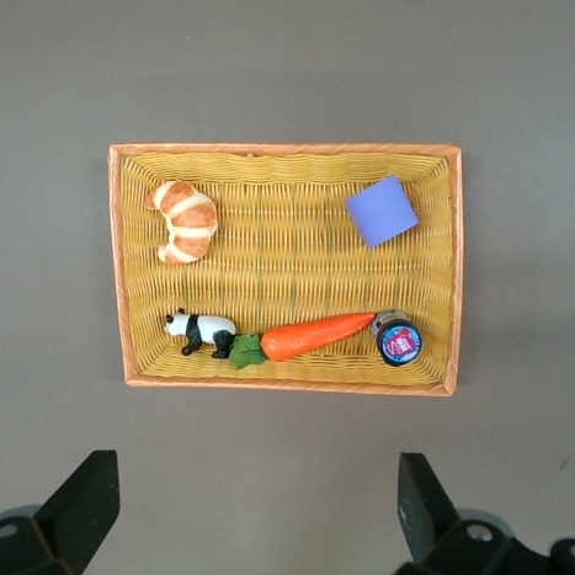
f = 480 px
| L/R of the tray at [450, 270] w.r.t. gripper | right |
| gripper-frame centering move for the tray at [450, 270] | right by 0.192m, then up by 0.064m |
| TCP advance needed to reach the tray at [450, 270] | 0.380m |
